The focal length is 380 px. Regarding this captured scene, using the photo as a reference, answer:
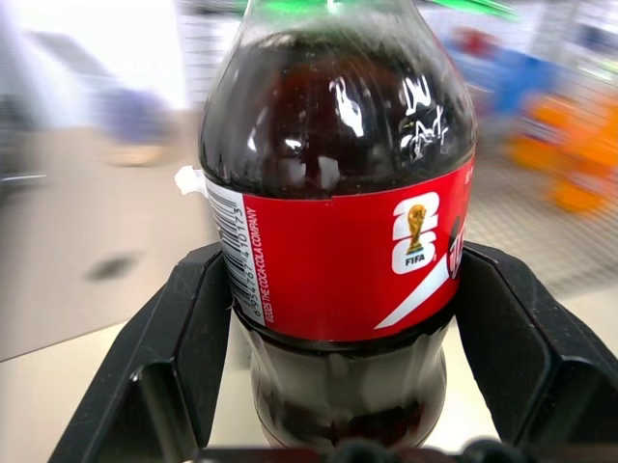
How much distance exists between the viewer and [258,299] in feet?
0.248

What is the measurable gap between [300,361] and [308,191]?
3.7 cm

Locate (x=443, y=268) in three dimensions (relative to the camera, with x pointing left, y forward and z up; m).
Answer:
(-0.026, 0.073, -0.007)

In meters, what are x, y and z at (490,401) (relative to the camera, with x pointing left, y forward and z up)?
(-0.036, 0.076, -0.034)

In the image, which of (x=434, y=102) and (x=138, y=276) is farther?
(x=138, y=276)

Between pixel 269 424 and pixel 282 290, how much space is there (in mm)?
48

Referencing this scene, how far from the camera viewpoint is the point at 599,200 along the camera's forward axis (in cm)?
40.7

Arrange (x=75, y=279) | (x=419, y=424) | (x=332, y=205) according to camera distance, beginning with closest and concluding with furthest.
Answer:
(x=332, y=205) → (x=419, y=424) → (x=75, y=279)

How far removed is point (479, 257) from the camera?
8.2 centimetres

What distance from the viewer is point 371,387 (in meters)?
0.081

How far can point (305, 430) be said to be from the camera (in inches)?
3.52

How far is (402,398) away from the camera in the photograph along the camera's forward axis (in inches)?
3.41

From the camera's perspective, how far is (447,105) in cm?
6.8

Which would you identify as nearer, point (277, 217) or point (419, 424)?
point (277, 217)

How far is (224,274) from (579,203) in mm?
459

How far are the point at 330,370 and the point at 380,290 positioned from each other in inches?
0.87

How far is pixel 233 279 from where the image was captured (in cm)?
8.2

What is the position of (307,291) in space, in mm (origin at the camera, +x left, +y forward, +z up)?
(0, 69, -11)

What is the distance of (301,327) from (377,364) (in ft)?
0.058

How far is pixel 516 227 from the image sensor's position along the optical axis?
0.407 meters

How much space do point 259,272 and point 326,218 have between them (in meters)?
0.018

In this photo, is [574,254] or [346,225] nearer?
[346,225]

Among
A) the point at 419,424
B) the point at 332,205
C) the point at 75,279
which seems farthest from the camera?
the point at 75,279
